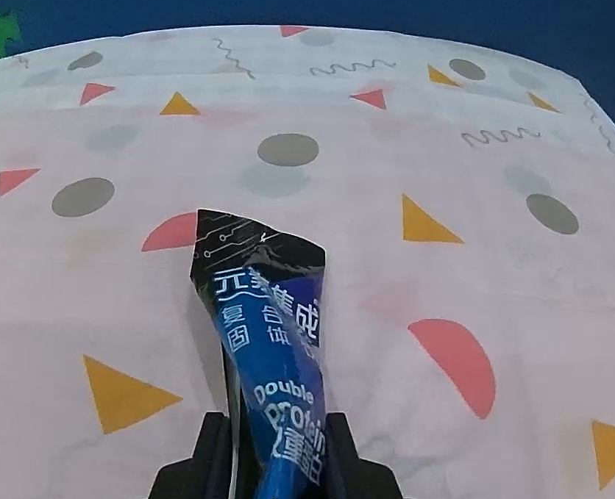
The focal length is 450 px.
Does the spot at (247, 62) lie farther from the camera than the spot at (577, 74)? Answer in JSON.
Answer:
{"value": false}
What is the range offset of the spot at (394, 189) behind the spot at (307, 387) in cm? Answer in JSON.
Answer:
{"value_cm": 10.5}
Quick one: how much further out is the spot at (492, 121) than the spot at (119, 159) in cm? Answer in JSON.
Answer:
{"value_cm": 5.9}
What is the distance between the camera and the spot at (107, 278) in cm? Answer in JSON.
Answer:
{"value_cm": 15.9}
how far is it the spot at (394, 189) to the spot at (577, 74)
Answer in cm. Answer in JSON.
Answer:
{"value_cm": 33.8}
What distance separates the spot at (307, 387) from the spot at (119, 159) in cm? Answer in JSON.
Answer:
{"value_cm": 17.0}
